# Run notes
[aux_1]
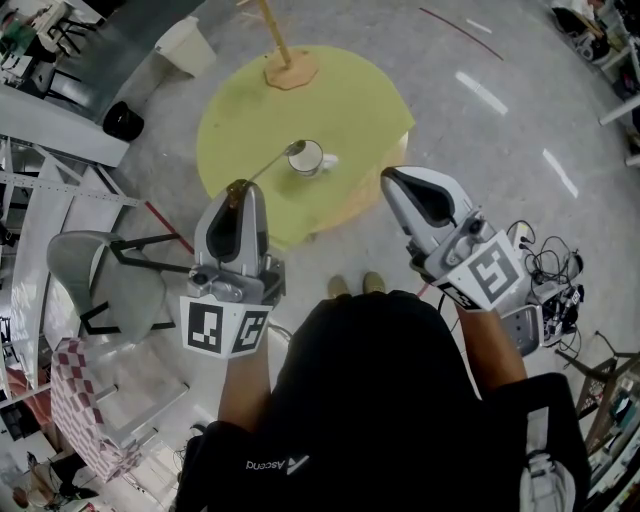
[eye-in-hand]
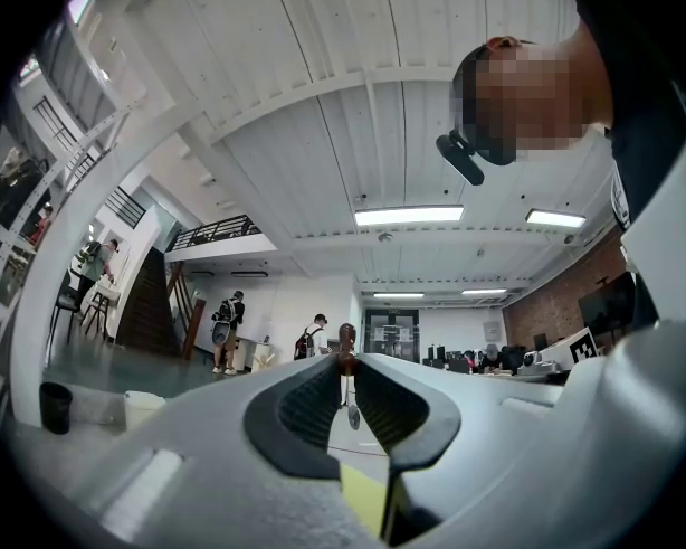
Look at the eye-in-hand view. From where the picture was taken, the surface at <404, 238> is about 2.6 metres away.
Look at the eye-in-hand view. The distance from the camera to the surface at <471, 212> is 2.0 metres.
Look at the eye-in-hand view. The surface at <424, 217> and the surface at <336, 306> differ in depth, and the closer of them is the surface at <424, 217>.
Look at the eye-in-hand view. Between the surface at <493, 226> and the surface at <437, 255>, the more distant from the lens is the surface at <437, 255>.
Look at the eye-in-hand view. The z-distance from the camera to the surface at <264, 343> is 3.4 metres.
